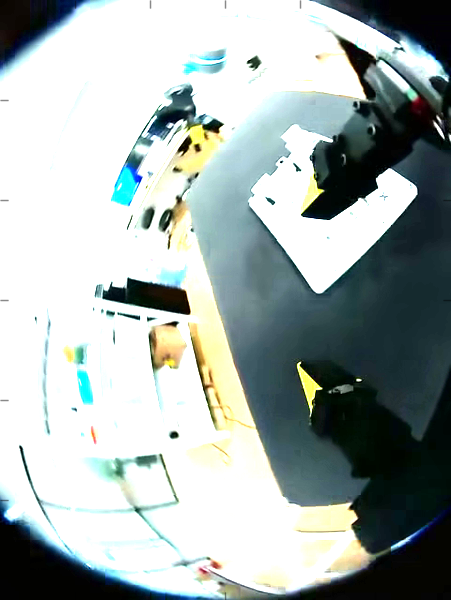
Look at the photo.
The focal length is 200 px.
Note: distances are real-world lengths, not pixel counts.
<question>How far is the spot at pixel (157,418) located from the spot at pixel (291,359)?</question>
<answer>124.1 cm</answer>
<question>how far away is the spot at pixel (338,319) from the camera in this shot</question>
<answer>25.6 cm</answer>
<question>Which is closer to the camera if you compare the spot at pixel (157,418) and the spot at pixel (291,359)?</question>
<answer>the spot at pixel (291,359)</answer>
